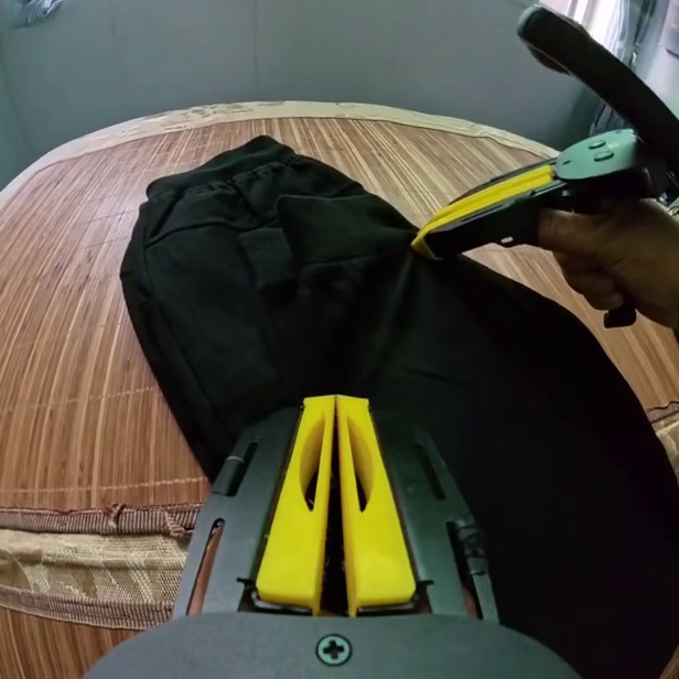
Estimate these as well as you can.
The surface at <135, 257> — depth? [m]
Approx. 0.242 m.
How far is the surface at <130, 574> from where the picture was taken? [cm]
Approx. 12.3 cm.
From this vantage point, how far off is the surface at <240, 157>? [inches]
Approx. 13.6 in.
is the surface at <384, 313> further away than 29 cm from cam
No.
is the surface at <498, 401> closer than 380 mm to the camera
Yes.
